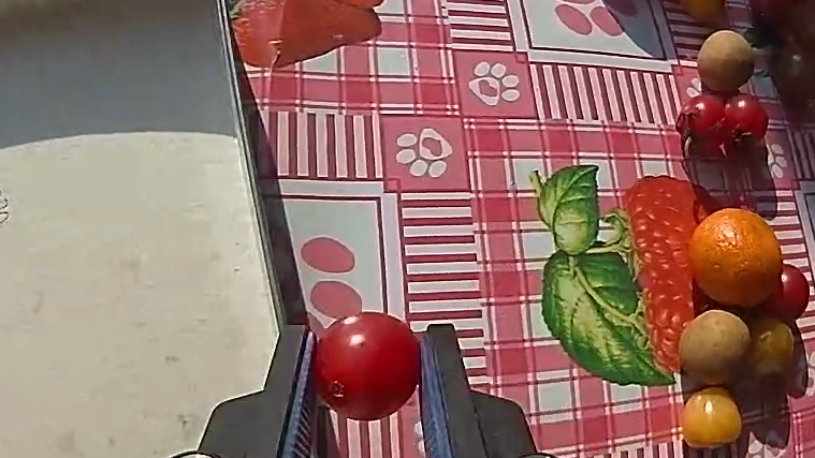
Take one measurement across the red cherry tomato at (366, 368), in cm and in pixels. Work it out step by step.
Actual span ≈ 1.9 cm
Opposite edges: (366, 312), (366, 418)
Span in the image = 418 − 312 = 106 px
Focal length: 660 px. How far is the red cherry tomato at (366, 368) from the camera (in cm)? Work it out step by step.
Distance = focal length × actual span ÷ span in the image = 660 × 1.9 ÷ 106 = 11.8 cm
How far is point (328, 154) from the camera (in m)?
0.223
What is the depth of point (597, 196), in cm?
23.1
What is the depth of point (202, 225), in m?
0.204
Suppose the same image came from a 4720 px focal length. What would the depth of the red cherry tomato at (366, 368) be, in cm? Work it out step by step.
Distance = focal length × actual span ÷ span in the image = 4720 × 1.9 ÷ 106 = 84.6 cm
